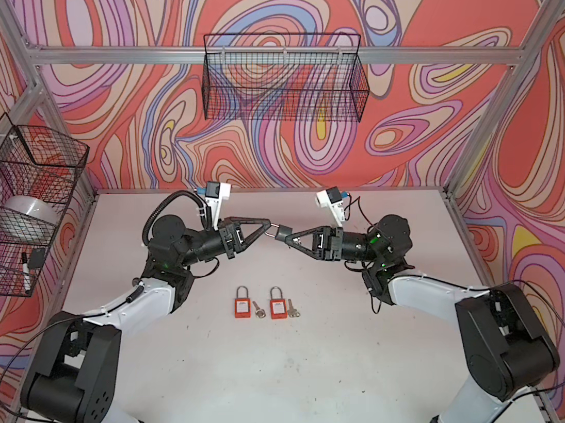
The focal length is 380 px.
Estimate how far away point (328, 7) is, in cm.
88.2
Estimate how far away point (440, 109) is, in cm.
107.9
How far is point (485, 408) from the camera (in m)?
0.549
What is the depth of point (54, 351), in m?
0.464
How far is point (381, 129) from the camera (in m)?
1.125
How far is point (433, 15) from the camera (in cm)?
88.4
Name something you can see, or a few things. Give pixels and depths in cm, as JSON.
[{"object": "white tape roll", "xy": [26, 207], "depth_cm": 75.3}]
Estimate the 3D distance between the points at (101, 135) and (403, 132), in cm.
89.7
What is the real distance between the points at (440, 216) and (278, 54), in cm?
71.9
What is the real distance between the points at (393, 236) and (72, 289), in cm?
82.2
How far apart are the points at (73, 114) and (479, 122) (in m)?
1.153
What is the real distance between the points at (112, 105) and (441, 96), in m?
0.913
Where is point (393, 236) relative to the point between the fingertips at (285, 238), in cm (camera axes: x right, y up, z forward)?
18.7, 0.6, -8.3
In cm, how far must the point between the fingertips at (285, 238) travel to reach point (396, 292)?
22.9
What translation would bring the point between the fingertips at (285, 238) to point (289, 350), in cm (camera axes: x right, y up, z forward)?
2.3, -27.2, 14.7
